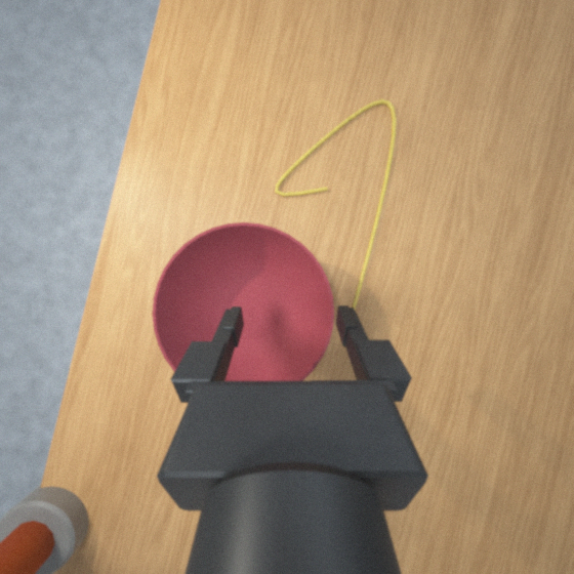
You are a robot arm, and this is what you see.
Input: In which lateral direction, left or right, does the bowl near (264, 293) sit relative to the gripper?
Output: left
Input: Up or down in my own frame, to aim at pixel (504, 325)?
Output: down
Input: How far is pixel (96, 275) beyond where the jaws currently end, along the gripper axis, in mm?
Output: 99
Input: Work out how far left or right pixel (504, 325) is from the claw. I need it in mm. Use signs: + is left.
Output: -280
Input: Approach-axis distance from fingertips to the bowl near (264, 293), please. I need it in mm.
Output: 90
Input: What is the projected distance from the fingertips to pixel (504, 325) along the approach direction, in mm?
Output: 82
